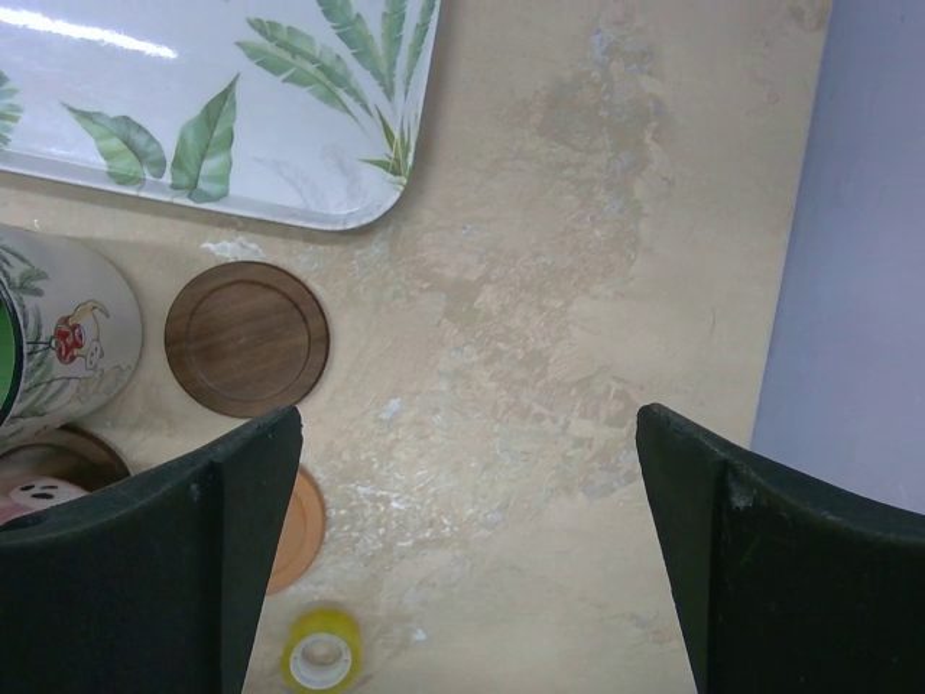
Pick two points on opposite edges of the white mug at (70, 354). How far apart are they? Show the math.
Actual span ≈ 8.6 cm
Endpoints: (70, 242), (70, 420)
Span in pixels = 420 - 242 = 178 px
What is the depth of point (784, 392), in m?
0.396
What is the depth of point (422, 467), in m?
0.355
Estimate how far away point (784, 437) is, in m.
0.393
